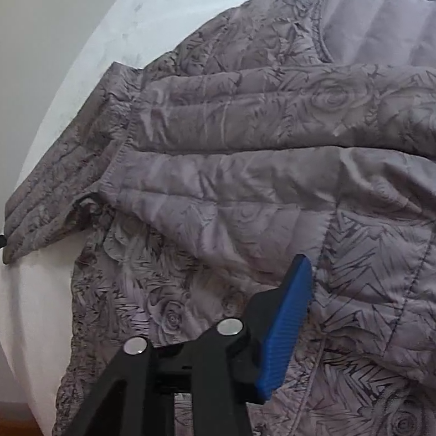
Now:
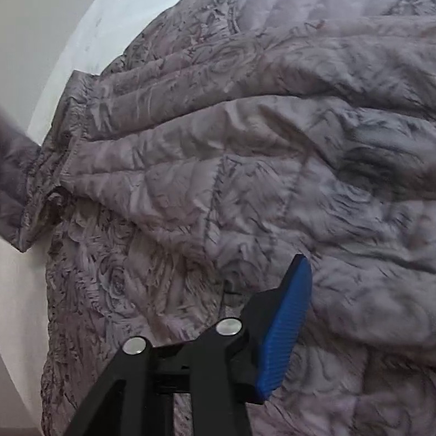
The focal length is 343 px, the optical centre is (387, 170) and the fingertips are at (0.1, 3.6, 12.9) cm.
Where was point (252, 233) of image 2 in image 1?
[371, 301]
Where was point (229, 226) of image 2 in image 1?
[341, 290]
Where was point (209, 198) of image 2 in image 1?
[316, 255]
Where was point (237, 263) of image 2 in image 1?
[353, 331]
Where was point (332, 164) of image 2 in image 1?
out of view
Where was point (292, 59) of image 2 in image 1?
[422, 114]
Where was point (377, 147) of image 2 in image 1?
out of view
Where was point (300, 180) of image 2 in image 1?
[433, 250]
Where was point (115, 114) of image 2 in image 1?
[174, 127]
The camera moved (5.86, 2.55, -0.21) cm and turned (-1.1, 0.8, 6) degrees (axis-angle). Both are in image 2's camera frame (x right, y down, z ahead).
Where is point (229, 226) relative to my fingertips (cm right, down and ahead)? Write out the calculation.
Same point in image 1: (341, 290)
Lens distortion: too large to triangulate
Depth by eye ≈ 14.5 cm
Right of the camera ≈ -7.3 cm
Down from the camera ≈ 2.6 cm
From the fingertips = (right, down, depth) − fingertips = (-7.3, 2.6, 14.5) − (0.1, 3.6, 12.9) = (-7.4, -1.0, 1.6) cm
Is that point where the fingertips would close? no
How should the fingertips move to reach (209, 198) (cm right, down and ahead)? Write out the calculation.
Same point in image 1: (316, 255)
Lens distortion: too large to triangulate
Depth by eye ≈ 15.2 cm
Right of the camera ≈ -8.8 cm
Down from the camera ≈ 1.3 cm
From the fingertips = (right, down, depth) − fingertips = (-8.8, 1.3, 15.2) − (0.1, 3.6, 12.9) = (-8.9, -2.3, 2.3) cm
Is that point where the fingertips would close? no
